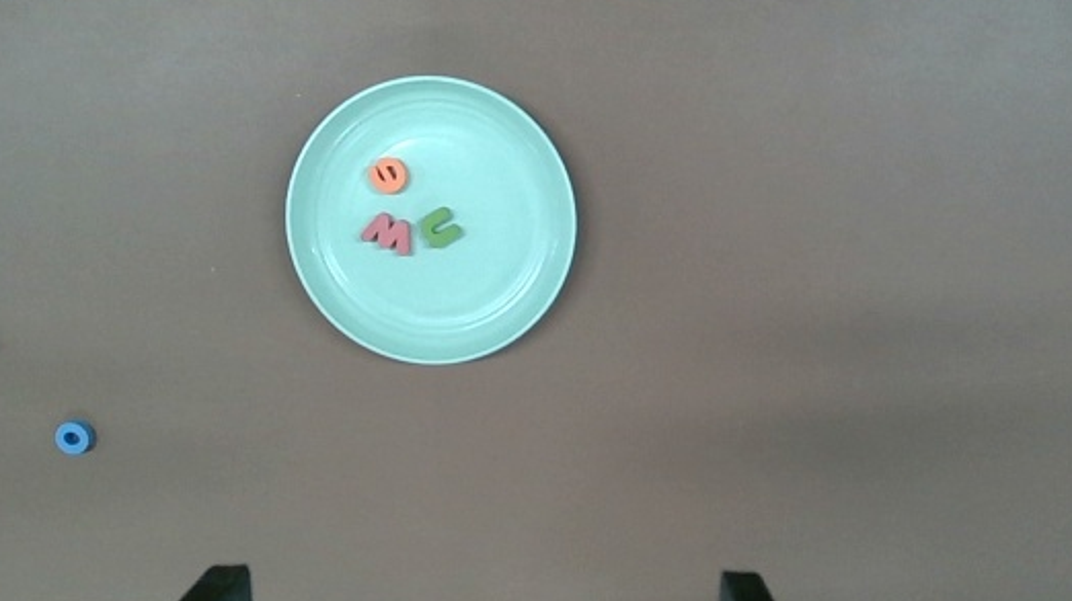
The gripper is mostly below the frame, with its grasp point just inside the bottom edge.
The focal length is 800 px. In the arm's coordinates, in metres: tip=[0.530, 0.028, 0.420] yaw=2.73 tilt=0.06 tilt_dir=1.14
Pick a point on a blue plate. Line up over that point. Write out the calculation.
Blue plate: pixel (442, 302)
Where the gripper would land: (524, 286)
Error right in the picture ≈ -0.060 m
Error up in the picture ≈ -0.012 m
Picture right, in the arm's axes = (cos(yaw), sin(yaw)) = (cos(2.73), sin(2.73)) = (-0.916, 0.400)
Picture up, in the arm's axes = (-sin(yaw), cos(yaw)) = (-0.400, -0.916)
Move = error right · picture right + error up · picture up = -0.060 · (-0.916, 0.400) + (-0.012) · (-0.400, -0.916) = (0.060, -0.013) m
New position = tip + move = (0.530, 0.028) + (0.060, -0.013) = (0.590, 0.015) m
Length of the move = √(0.060² + (-0.013)²) = 0.061 m
Already lined up (within 0.02 m)? 0.061 ≥ 0.02, so no
